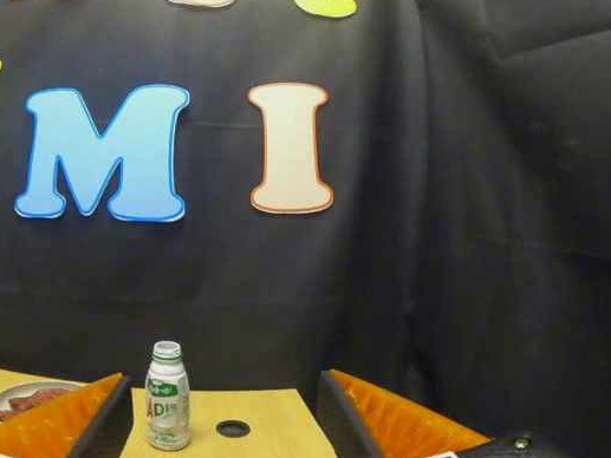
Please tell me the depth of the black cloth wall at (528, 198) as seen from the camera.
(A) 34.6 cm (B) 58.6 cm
(B) 58.6 cm
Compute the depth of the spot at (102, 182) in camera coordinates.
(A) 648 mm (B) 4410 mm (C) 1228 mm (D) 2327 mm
(A) 648 mm
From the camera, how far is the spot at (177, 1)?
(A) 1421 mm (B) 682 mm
(B) 682 mm
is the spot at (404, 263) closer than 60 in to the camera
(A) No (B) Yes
(B) Yes
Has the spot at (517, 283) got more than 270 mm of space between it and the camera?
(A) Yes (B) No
(A) Yes
